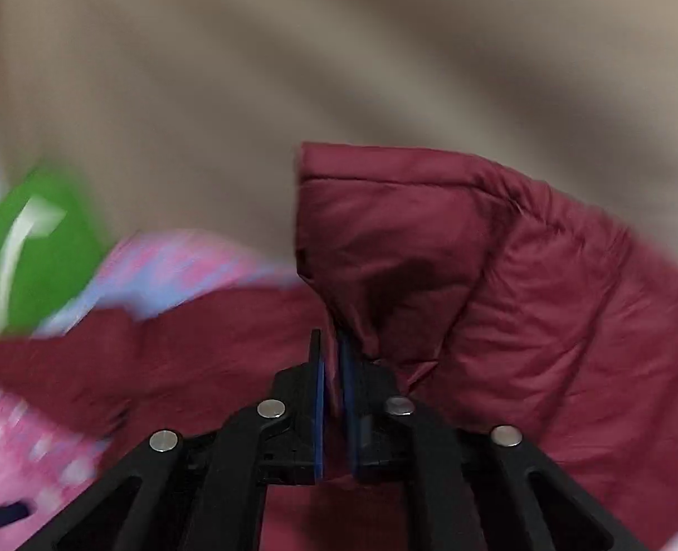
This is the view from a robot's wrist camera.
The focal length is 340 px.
Query: Which object has the greater depth, the spot at column 138, row 199 or the spot at column 234, row 142?
Result: spot at column 138, row 199
Query: Identify the one closer to the camera: the spot at column 131, row 301 or the spot at column 567, row 147.
Result: spot at column 567, row 147
Query: I'd like the distance from the camera to the spot at column 43, row 299. [centimeters]
Result: 41.4
